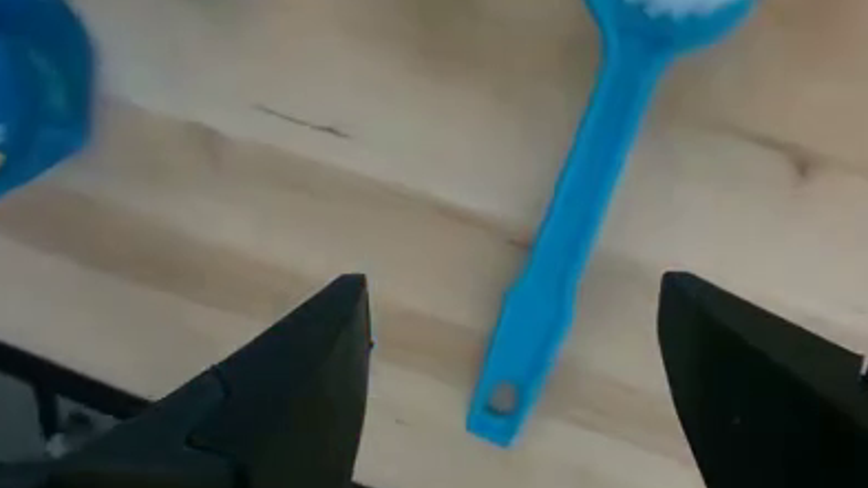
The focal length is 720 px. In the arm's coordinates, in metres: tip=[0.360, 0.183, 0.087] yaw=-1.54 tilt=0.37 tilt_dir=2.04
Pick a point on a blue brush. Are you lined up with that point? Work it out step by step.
Blue brush: pixel (610, 129)
Spot straight below the gripper: (616, 107)
Error right in the image ≈ 0.000 m
Error up in the image ≈ -0.006 m
Image right, in the arm's axes = (cos(yaw), sin(yaw)) = (cos(-1.54), sin(-1.54)) = (0.031, -1.000)
Image up, in the arm's axes = (-sin(yaw), cos(yaw)) = (1.000, 0.031)
Move = error right × image right + error up × image up = 0.000 × (0.031, -1.000) + (-0.006) × (1.000, 0.031) = (-0.006, 0.000) m
Target = tip + move = (0.360, 0.183) + (-0.006, 0.000) = (0.354, 0.183) m
Length of the move = √((-0.006)² + 0.000²) = 0.006 m
Lined up (within 0.02 m)? 0.006 < 0.02, so yes
